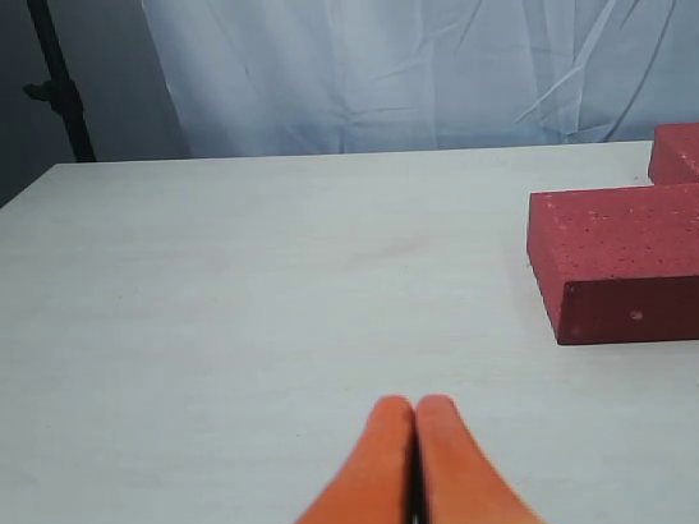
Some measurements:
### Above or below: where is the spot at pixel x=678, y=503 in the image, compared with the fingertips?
below

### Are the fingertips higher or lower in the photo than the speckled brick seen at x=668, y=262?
lower

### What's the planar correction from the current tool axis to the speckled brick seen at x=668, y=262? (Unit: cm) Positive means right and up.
[15.7, -5.3]

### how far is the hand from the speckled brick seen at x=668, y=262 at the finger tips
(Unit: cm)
30.9

